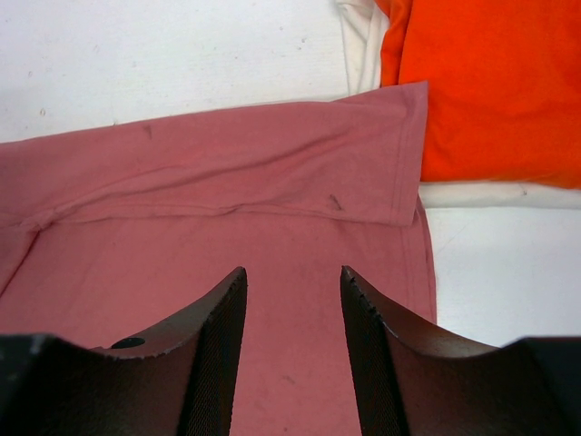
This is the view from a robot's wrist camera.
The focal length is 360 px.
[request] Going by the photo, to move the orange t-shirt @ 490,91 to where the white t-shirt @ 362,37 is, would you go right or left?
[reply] Left
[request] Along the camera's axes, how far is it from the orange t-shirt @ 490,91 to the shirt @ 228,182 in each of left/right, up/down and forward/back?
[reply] 22.7 centimeters to the left / 6.6 centimeters down / 7.1 centimeters forward
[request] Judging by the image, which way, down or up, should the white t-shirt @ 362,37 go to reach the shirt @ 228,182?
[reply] Down
